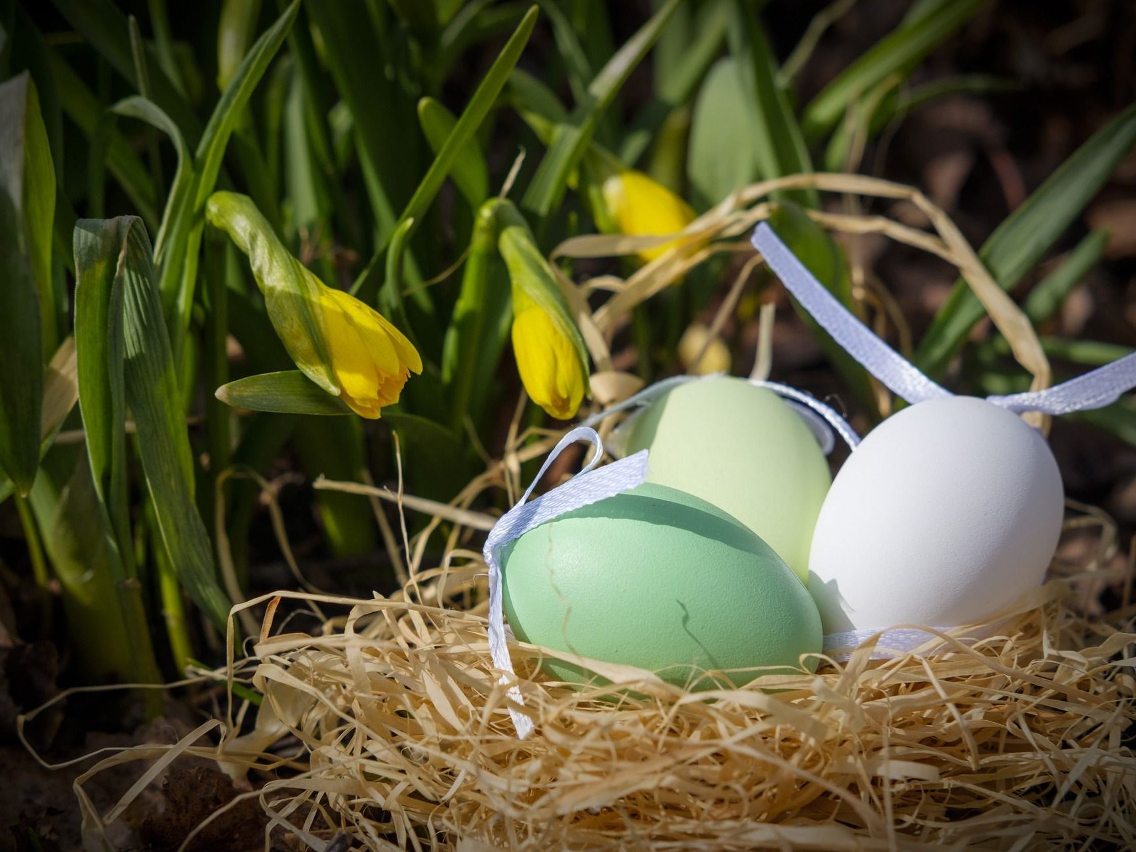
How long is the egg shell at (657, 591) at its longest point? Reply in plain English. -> The longest side of the egg shell at (657, 591) is approximately 0.055 m.
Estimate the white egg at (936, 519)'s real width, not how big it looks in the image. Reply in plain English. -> Width-wise, the white egg at (936, 519) comes in at 0.040 m.
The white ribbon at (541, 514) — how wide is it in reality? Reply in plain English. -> A grasp on the white ribbon at (541, 514) requires a jaw opening of about 0.006 m.
